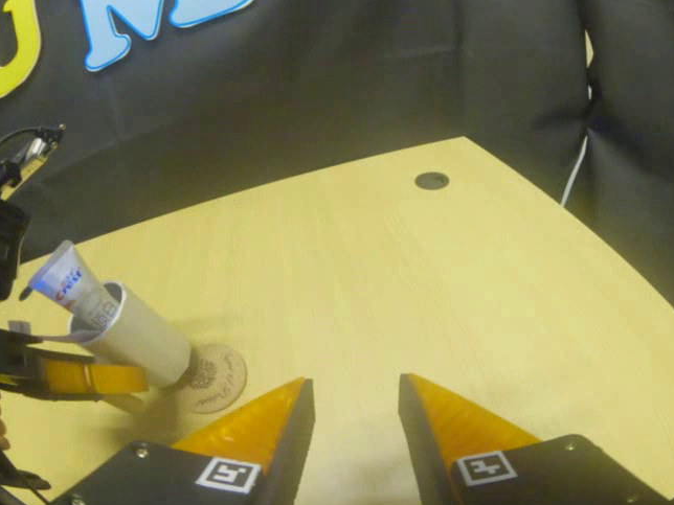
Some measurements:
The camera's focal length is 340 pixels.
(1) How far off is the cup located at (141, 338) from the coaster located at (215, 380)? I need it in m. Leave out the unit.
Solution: 0.098
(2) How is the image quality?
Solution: Bright but slightly soft and hazy
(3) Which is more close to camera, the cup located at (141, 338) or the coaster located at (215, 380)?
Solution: cup
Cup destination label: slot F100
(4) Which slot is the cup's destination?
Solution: Slot F100
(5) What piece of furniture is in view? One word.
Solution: Table
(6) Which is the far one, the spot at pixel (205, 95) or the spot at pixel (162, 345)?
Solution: spot at pixel (205, 95)
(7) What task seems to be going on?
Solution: A robot gripper seems to be handling a cup holding tubes, next to a coaster.
